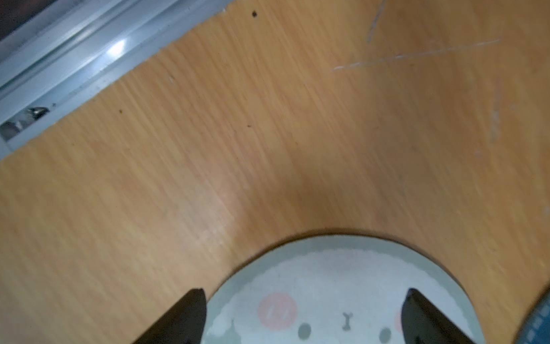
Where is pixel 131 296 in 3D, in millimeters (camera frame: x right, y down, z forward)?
(-78, 64, 131)

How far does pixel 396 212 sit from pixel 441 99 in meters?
0.061

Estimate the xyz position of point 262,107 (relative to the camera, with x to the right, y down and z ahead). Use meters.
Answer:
(-0.006, -0.031, 0.116)

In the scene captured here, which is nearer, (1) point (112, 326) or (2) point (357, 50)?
(2) point (357, 50)

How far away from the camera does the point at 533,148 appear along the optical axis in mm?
111

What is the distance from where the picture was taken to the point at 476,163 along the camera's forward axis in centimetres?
11.4

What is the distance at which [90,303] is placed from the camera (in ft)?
0.435

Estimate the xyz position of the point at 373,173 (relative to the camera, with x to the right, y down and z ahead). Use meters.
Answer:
(0.053, 0.001, 0.116)

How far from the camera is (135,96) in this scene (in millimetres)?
119

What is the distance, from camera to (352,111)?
0.372 ft

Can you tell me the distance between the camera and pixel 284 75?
0.113 meters

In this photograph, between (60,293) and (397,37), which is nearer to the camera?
(397,37)

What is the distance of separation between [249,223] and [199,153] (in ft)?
0.142

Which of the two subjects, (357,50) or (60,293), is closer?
(357,50)

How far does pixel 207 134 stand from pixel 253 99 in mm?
29

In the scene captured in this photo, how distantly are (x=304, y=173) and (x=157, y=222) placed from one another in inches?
3.25

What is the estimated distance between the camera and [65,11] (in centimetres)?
11.9

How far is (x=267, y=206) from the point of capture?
0.121 meters

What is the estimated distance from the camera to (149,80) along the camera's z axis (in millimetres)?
118

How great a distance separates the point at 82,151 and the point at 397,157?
16.4 centimetres

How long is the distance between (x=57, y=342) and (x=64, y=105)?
12.3 centimetres
